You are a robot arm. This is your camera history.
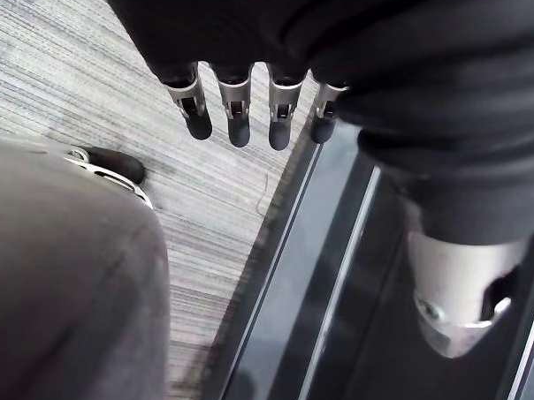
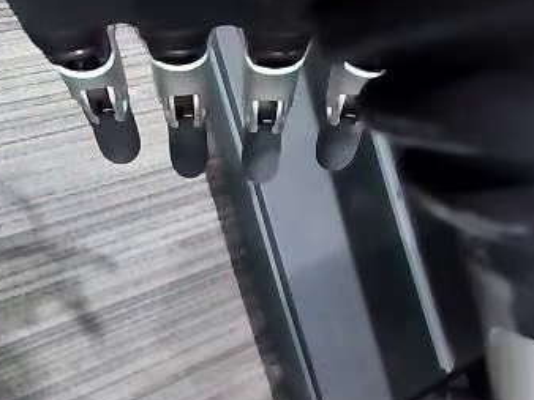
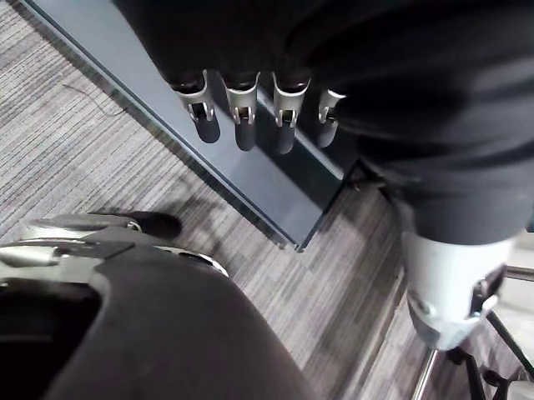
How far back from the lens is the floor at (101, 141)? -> Depth: 53.2 cm.
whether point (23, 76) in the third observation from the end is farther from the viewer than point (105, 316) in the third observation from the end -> yes
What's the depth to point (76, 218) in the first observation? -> Approximately 15.1 cm.
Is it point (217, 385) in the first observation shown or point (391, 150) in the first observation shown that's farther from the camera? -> Point (217, 385) in the first observation shown is the more distant one.
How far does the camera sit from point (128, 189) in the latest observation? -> Close to 54.8 cm.
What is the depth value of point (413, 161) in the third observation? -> Approximately 6.7 cm.
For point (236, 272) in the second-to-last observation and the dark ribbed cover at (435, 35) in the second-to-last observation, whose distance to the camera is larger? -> The more distant is point (236, 272) in the second-to-last observation.
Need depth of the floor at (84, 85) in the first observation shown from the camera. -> Estimated at 50.8 cm.
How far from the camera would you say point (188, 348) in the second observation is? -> Roughly 63.2 cm from the viewpoint.
